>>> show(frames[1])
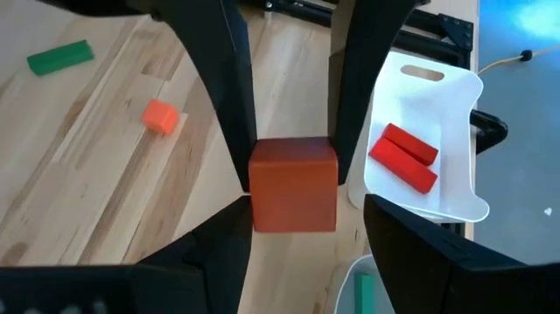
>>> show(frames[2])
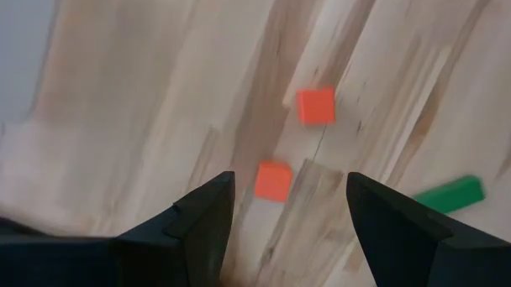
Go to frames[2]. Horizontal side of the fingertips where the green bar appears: right
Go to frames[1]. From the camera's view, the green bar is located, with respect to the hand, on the left.
